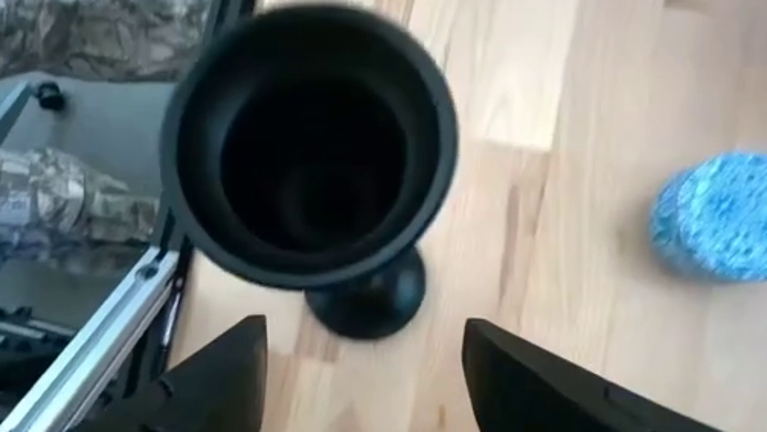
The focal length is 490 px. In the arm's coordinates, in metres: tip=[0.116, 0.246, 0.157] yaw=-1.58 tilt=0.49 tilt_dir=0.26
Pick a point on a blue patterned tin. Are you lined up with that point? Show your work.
Blue patterned tin: pixel (731, 226)
Where the gripper would land: (385, 325)
Error right in the picture ~ 0.160 m
Error up in the picture ~ 0.047 m
Picture right, in the arm's axes = (cos(yaw), sin(yaw)) = (cos(-1.58), sin(-1.58)) = (-0.009, -1.000)
Picture up, in the arm's axes = (-sin(yaw), cos(yaw)) = (1.000, -0.009)
Move = error right * picture right + error up * picture up = 0.160 * (-0.009, -1.000) + 0.047 * (1.000, -0.009) = (0.046, -0.160) m
Goal = tip + move = (0.116, 0.246) + (0.046, -0.160) = (0.162, 0.086) m
Distance to move = sqrt(0.046**2 + (-0.160)**2) = 0.166 m
Lined up (within 0.02 m)? 0.166 >= 0.02, so no
